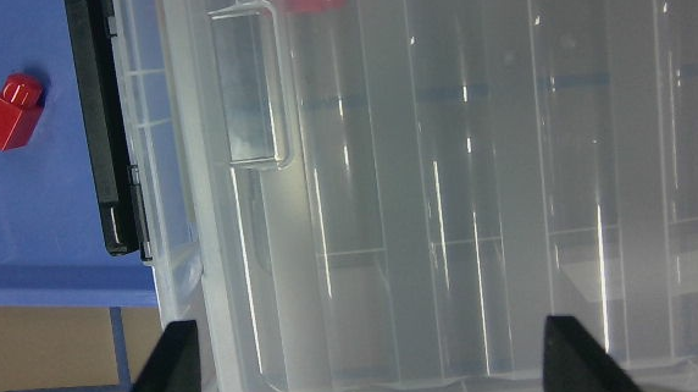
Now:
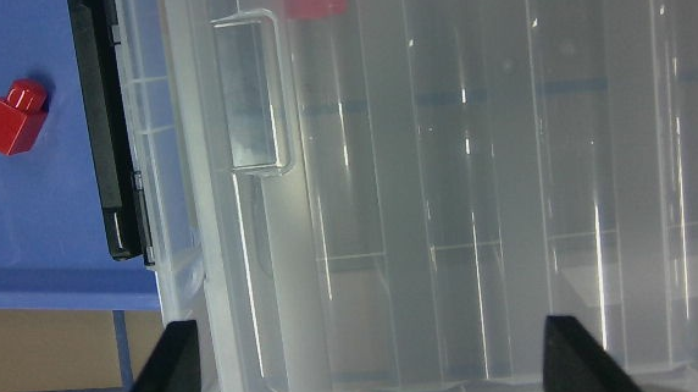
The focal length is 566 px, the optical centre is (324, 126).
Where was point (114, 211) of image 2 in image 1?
[110, 206]
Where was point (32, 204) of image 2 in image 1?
[28, 200]
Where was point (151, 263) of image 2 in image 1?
[149, 258]
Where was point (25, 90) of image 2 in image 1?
[20, 85]
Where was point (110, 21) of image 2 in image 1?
[106, 13]
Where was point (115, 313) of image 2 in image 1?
[112, 310]
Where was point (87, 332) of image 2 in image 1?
[84, 329]
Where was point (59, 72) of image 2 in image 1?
[54, 66]
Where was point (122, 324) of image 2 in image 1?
[119, 321]
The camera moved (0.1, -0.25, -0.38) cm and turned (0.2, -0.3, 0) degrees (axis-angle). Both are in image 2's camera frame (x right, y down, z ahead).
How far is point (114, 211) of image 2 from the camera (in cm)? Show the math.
In image 1: (110, 206)
Lens distortion: small
Corrected for the turn = (110, 206) rotated by (-0.2, 0.3, 0) degrees = (113, 208)
Disparity in y = 208 − 211 = -3 px, too small to triangulate
Depth by eye ≈ 33.0 cm
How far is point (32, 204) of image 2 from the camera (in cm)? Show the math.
In image 1: (28, 200)
Lens distortion: small
Corrected for the turn = (28, 200) rotated by (-0.2, 0.3, 0) degrees = (32, 202)
Disparity in y = 202 − 204 = -2 px, too small to triangulate
Depth by eye ≈ 48.3 cm
